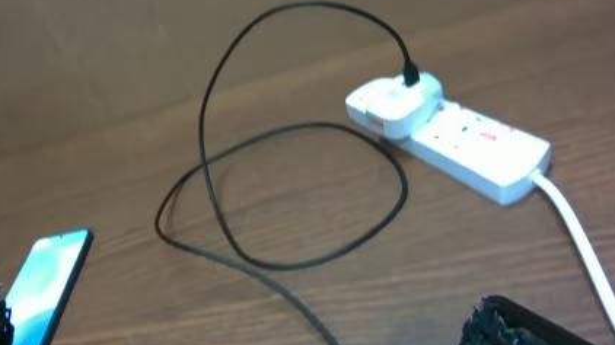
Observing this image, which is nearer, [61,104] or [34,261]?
[34,261]

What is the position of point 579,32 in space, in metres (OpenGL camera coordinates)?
(0.299, 0.156, -0.554)

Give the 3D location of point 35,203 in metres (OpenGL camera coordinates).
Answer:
(-0.355, -0.041, -0.581)

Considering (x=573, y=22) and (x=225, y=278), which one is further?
(x=573, y=22)

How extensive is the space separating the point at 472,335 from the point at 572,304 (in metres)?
0.263

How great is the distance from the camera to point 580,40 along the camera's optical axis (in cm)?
54.1

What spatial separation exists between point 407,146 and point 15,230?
471 millimetres

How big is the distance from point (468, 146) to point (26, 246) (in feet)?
1.583

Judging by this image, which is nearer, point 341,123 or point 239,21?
point 341,123

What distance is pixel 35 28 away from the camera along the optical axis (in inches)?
23.58

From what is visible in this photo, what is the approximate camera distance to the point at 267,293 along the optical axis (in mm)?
389

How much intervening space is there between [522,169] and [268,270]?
0.217 metres

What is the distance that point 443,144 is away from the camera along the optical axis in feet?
1.416

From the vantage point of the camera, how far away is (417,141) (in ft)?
1.467

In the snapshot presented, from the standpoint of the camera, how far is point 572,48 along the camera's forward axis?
1.751 ft

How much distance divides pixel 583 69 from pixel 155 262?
1.529 feet

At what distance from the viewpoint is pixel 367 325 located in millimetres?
347

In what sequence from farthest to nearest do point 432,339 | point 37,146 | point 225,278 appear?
1. point 37,146
2. point 225,278
3. point 432,339

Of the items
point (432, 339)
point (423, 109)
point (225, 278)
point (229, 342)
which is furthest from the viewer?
point (423, 109)

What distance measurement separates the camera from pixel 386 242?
1.308ft

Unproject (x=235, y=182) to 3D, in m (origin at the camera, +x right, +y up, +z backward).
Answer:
(-0.079, -0.011, -0.507)

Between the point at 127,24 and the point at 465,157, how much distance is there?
46.5 cm

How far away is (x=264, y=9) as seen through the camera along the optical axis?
2.025 ft
